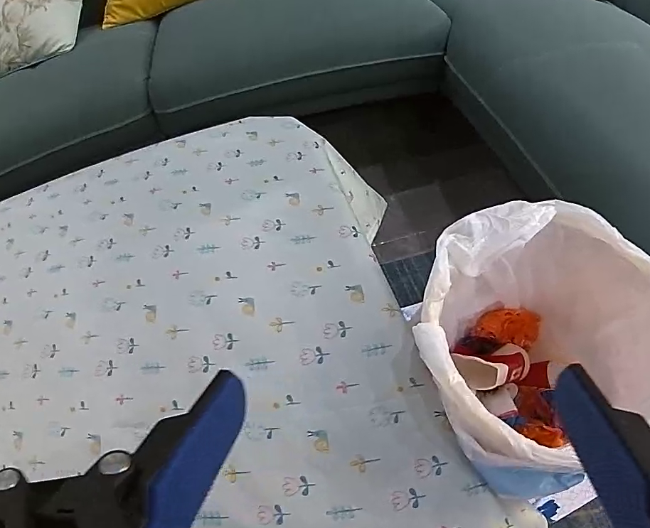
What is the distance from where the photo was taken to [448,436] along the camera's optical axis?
0.303 m

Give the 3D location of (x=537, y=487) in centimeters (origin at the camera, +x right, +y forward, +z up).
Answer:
(14.8, 26.2, -16.7)

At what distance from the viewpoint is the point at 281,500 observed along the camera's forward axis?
11.24 inches

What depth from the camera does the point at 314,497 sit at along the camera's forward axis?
0.286 metres

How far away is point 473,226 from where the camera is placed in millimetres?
370

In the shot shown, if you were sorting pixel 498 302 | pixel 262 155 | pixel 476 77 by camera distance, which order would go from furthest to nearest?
pixel 476 77 > pixel 262 155 > pixel 498 302

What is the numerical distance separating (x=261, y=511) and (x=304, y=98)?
2.791 feet

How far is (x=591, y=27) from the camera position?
30.84 inches

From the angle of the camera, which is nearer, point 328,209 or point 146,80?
point 328,209

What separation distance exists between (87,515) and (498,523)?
0.296m

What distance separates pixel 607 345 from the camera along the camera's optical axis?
0.410 m

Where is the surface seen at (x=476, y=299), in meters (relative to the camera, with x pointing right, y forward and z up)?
(0.163, 0.453, -0.039)

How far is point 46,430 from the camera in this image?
323 millimetres

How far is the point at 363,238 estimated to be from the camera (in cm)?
43.0

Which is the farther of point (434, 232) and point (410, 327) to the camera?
point (434, 232)

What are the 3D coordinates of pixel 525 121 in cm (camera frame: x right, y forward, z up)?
(35.3, 69.3, 25.6)

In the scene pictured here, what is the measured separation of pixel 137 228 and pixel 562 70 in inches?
29.89

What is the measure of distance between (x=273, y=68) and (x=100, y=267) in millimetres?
608

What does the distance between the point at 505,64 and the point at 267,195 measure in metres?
0.592

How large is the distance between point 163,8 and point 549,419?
1265mm

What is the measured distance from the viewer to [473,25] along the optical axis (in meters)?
0.847

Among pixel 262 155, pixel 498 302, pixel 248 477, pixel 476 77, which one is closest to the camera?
pixel 248 477

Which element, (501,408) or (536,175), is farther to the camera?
(536,175)
